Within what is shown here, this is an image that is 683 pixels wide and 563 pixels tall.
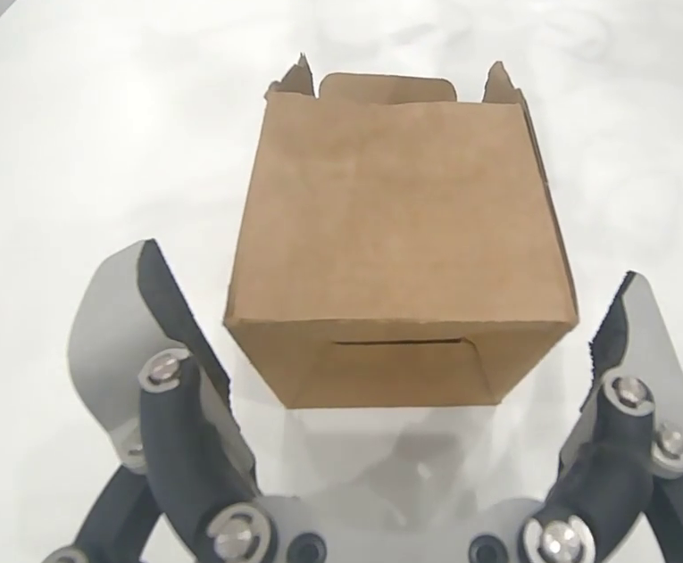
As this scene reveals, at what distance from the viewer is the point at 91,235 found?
21.1 cm

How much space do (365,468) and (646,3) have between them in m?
0.414

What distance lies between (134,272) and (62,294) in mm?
119

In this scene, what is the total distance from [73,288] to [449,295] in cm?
17.1

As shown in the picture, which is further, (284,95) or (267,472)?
(267,472)

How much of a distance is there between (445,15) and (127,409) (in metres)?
0.326

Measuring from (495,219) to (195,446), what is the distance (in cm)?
8.3

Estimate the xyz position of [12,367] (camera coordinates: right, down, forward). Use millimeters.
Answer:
(-128, 33, 181)

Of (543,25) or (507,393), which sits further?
(543,25)

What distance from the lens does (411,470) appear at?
0.150 m

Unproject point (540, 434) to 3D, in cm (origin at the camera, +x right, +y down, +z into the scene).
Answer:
(7.4, 5.7, 15.3)

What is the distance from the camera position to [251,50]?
280mm

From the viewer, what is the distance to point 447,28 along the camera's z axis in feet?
0.942

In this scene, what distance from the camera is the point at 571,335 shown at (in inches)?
6.70

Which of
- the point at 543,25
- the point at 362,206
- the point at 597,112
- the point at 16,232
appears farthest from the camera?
the point at 543,25

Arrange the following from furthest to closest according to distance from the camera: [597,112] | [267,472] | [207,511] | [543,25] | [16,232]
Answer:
1. [543,25]
2. [597,112]
3. [16,232]
4. [267,472]
5. [207,511]

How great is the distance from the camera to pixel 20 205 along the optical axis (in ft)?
0.732

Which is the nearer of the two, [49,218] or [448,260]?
[448,260]

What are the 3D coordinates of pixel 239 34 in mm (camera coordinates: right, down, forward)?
(-70, -169, 290)

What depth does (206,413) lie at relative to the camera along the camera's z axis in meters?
0.082

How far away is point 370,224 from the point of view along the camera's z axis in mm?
94

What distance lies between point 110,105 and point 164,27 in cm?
8.4

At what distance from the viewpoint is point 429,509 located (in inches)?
5.67
